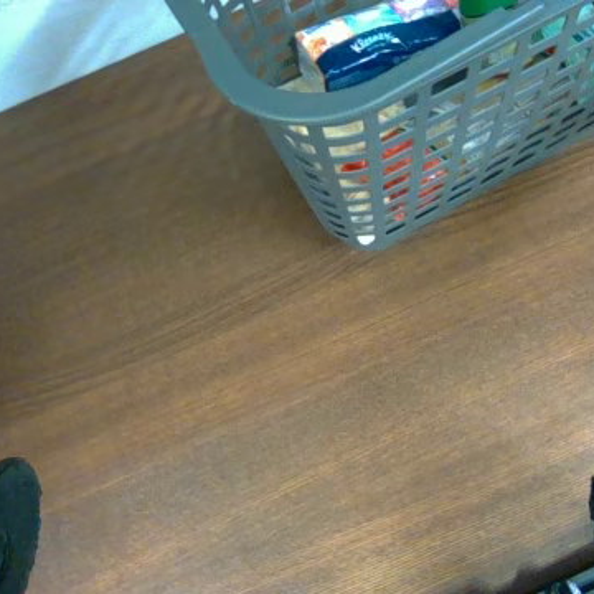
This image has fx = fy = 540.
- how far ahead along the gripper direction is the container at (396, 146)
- 29.9 centimeters
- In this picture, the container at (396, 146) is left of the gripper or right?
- right
